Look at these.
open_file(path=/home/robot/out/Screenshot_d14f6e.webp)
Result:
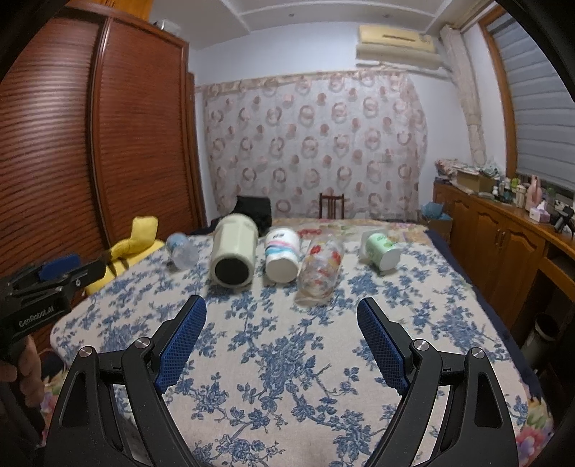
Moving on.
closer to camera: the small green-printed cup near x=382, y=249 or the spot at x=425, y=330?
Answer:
The spot at x=425, y=330.
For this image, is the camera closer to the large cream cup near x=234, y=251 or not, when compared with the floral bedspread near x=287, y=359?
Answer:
Nope.
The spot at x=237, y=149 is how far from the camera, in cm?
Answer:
210.6 cm.
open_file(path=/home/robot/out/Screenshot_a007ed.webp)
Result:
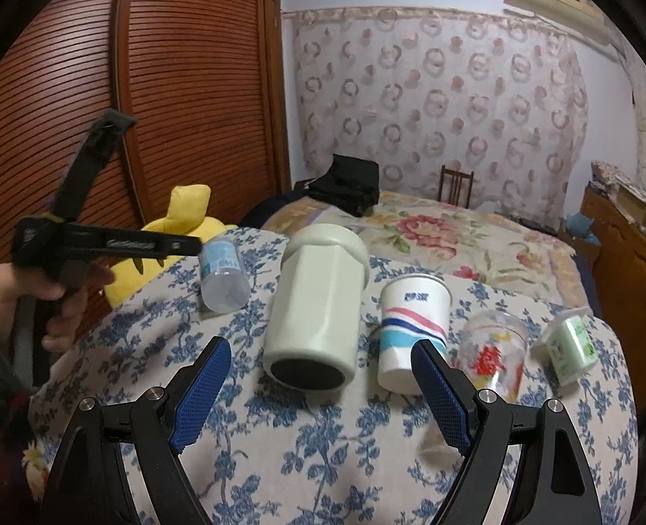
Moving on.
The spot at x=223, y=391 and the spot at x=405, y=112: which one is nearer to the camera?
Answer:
The spot at x=223, y=391.
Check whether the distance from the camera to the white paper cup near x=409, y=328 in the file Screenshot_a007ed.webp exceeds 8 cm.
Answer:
Yep.
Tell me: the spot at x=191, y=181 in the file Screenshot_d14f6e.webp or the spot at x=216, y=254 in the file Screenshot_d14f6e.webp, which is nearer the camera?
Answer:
The spot at x=216, y=254 in the file Screenshot_d14f6e.webp.
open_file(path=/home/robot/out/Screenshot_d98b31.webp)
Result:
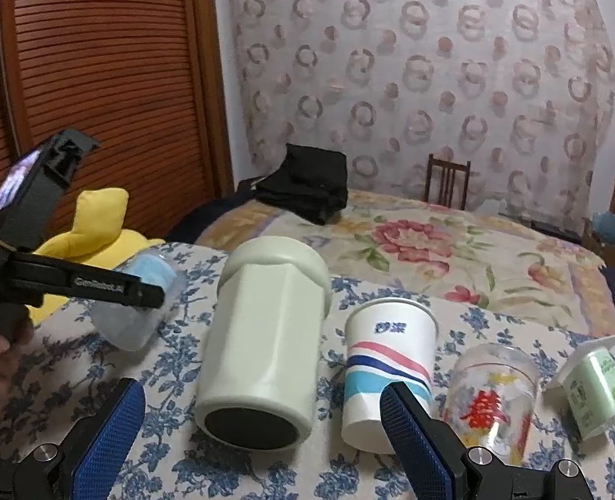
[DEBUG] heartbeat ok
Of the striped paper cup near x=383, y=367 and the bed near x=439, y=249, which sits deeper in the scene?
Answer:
The bed.
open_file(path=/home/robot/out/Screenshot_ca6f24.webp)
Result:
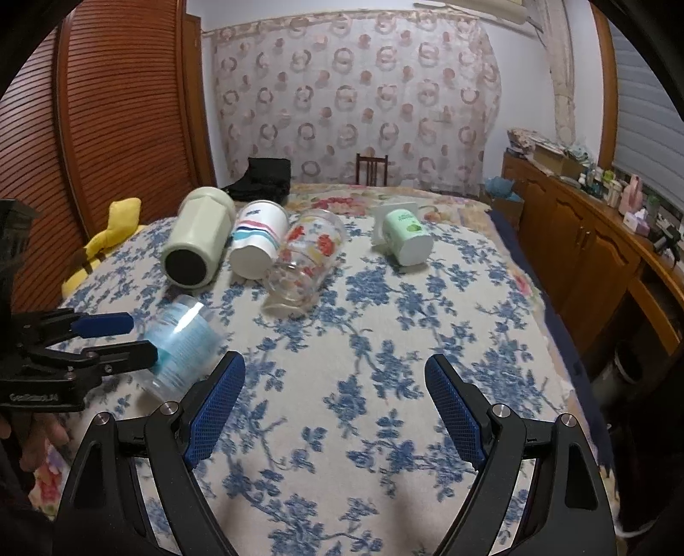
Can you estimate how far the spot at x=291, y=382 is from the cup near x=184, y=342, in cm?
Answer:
8.5 cm.
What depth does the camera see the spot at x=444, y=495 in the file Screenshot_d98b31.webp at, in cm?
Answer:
6.1 cm.
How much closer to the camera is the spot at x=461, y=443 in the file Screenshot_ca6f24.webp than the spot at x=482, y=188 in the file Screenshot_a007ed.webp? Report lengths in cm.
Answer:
153.2 cm.
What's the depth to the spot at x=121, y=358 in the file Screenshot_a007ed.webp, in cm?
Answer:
21.1 cm.
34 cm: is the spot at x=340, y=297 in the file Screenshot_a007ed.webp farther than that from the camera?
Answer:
Nope.
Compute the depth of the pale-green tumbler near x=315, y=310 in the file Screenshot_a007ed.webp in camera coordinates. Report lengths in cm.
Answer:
17.9 cm.
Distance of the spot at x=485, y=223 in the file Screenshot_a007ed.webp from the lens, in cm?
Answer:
103.8 cm.
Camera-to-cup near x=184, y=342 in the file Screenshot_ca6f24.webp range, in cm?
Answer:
16.2 cm.
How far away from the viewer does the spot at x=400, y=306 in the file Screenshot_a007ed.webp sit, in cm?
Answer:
19.8 cm.
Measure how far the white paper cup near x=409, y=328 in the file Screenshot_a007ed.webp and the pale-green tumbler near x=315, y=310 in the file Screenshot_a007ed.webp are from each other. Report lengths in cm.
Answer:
7.1 cm.
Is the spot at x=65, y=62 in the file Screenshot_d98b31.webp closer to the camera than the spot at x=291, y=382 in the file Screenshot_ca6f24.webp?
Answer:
Nope.
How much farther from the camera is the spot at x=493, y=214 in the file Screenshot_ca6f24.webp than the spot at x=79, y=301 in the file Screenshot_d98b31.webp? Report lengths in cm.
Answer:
75.7 cm.
